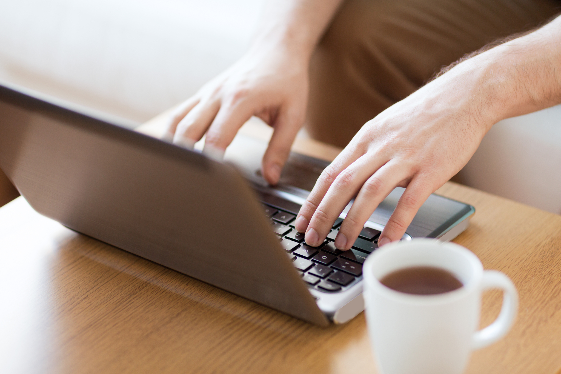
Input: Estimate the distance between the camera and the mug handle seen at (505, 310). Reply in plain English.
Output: It's about 0.531 m away.
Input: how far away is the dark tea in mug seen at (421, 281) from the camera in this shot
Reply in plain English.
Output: It's 0.544 m away.
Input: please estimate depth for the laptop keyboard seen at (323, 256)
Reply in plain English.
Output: Approximately 0.674 m.
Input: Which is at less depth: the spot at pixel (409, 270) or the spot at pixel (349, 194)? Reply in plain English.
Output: The spot at pixel (409, 270), by the look of it.
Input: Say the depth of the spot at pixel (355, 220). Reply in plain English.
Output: Around 0.669 m.
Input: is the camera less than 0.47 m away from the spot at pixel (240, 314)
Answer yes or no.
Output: No
